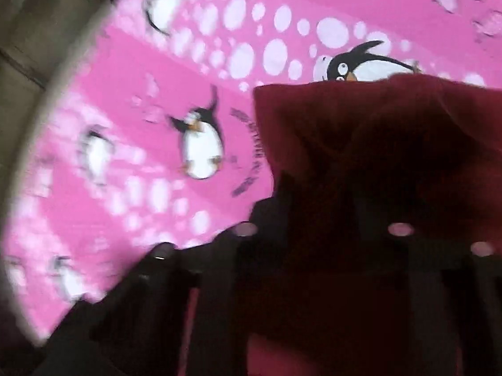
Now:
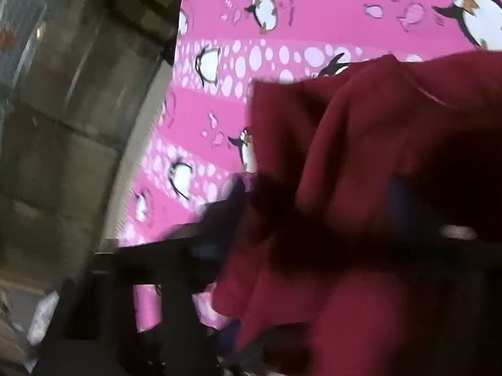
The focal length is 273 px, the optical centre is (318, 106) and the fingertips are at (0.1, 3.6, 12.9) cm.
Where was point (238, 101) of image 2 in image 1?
[194, 67]
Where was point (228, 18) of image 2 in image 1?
out of view
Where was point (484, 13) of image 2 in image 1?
out of view
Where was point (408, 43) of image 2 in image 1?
[475, 58]
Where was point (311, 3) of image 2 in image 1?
out of view
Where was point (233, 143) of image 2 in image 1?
[175, 126]
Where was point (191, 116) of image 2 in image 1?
[123, 72]
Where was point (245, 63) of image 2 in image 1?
[217, 17]
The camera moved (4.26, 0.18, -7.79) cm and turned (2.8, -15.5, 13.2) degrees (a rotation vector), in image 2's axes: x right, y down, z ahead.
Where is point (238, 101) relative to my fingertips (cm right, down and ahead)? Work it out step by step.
Same point in image 1: (194, 67)
Lens distortion: too large to triangulate
Depth: about 27.9 cm
Right of the camera: about -8.4 cm
Down from the camera: about -0.5 cm
Offset = (right, down, depth) - fingertips = (-8.4, -0.5, 27.9) - (0.1, 3.6, 12.9) = (-8.5, -4.1, 15.0) cm
Is that point where the fingertips would close? no
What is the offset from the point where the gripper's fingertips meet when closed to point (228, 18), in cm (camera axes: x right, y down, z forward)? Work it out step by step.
Same point in image 1: out of view, so can't triangulate
Depth: about 29.1 cm
Right of the camera: about -10.4 cm
Down from the camera: about -10.1 cm
Offset = (right, down, depth) - fingertips = (-10.4, -10.1, 29.1) - (0.1, 3.6, 12.9) = (-10.5, -13.7, 16.2) cm
Is that point where the fingertips would close? no
